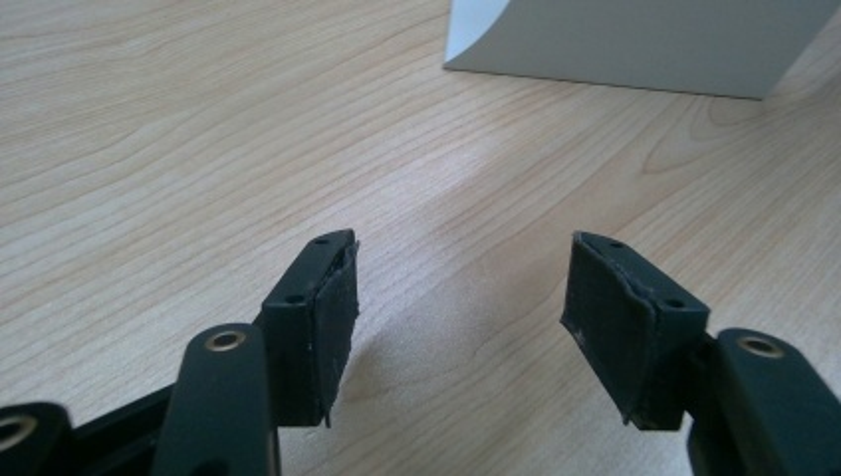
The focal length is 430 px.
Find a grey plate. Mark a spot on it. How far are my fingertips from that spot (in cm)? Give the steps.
Where the fingertips would meet: at (457, 266), depth ≈ 11.4 cm
Grey plate: at (637, 40), depth ≈ 16.8 cm
Ahead = object depth − fingertip depth = 16.8 − 11.4 = 5.4 cm
Right of the fingertips ≈ 7.6 cm
Down from the fingertips ≈ -8.5 cm
Distance = √(ahead² + right² + down²) = √(5.4² + 7.6² + (-8.5)²) = 12.6 cm
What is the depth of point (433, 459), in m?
0.10
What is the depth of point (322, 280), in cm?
7.7
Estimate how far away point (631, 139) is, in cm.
16.5
